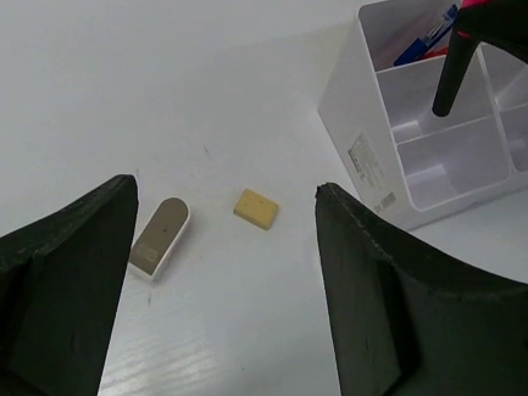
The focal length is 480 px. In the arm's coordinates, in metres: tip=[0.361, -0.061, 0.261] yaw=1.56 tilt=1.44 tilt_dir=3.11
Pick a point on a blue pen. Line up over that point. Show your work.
Blue pen: pixel (420, 46)
Spot straight below the gripper: (200, 329)
Offset right in the image ≈ 0.163 m
Offset up in the image ≈ 0.200 m
Image right, in the arm's axes = (cos(yaw), sin(yaw)) = (cos(1.56), sin(1.56)) = (0.011, 1.000)
Image up, in the arm's axes = (-sin(yaw), cos(yaw)) = (-1.000, 0.011)
Move = offset right · image right + offset up · image up = 0.163 · (0.011, 1.000) + 0.200 · (-1.000, 0.011) = (-0.198, 0.165) m
New position = tip + move = (0.361, -0.061) + (-0.198, 0.165) = (0.163, 0.104) m
Distance to move = √((-0.198)² + 0.165²) = 0.258 m
Lined up already (within 0.02 m)? 0.258 ≥ 0.02, so no
